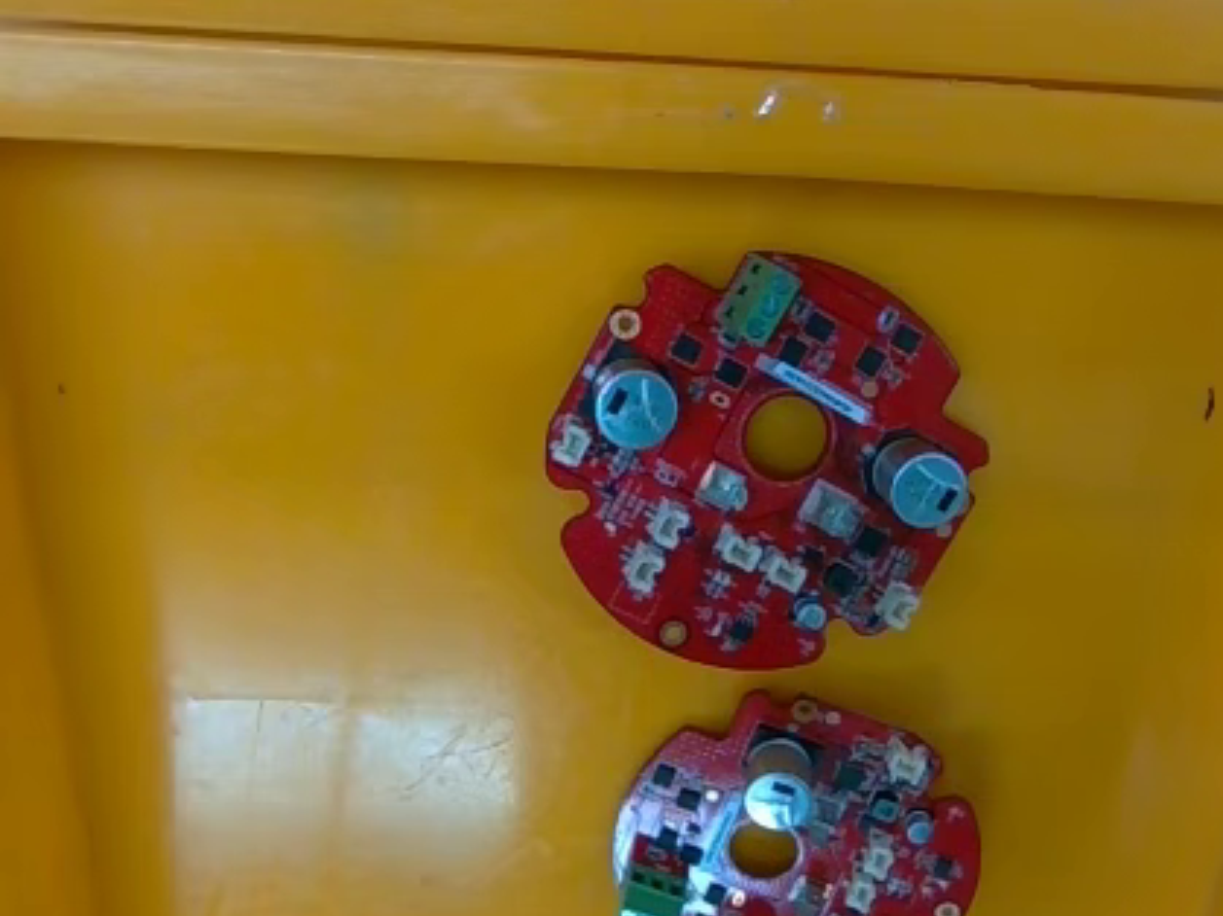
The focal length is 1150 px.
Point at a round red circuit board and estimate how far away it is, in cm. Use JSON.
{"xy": [678, 529], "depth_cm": 24.5}
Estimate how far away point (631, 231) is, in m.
0.23
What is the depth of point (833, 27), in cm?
16.1
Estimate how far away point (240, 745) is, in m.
0.28
